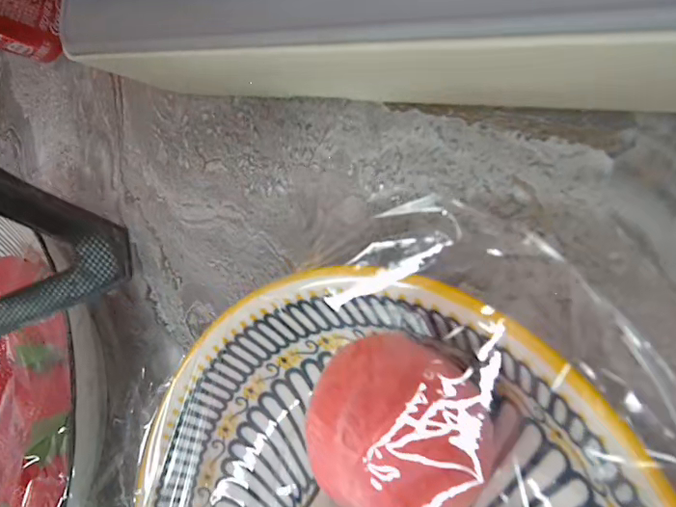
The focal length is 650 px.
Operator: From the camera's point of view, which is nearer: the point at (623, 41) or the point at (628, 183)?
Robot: the point at (623, 41)
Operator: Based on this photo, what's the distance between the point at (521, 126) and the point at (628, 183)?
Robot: 3.5 cm
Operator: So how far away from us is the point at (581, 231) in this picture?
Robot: 18.8 cm
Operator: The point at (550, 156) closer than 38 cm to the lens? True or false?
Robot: true
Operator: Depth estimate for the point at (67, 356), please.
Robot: 29.0 cm
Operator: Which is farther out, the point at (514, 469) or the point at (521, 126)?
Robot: the point at (521, 126)
